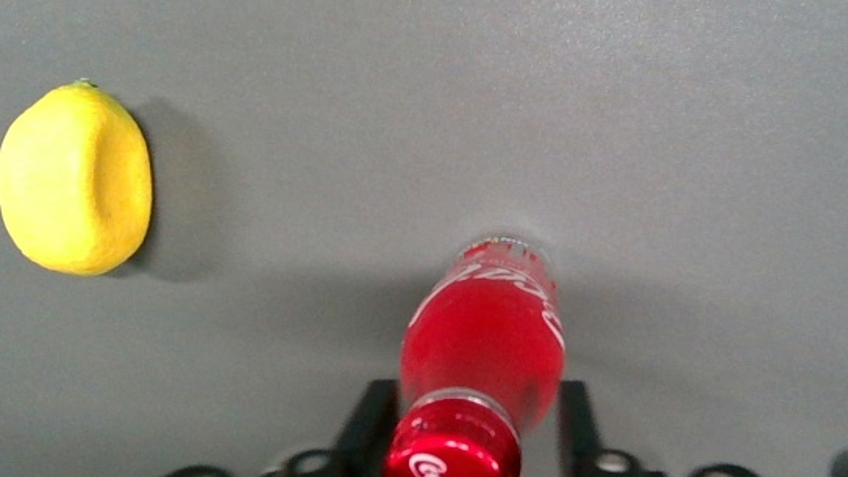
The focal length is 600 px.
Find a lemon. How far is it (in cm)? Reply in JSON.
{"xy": [74, 154], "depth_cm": 24.8}
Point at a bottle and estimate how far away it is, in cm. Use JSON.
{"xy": [484, 349], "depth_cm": 15.0}
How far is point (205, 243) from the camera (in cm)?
29.5
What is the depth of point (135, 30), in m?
0.285
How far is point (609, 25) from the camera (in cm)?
27.6
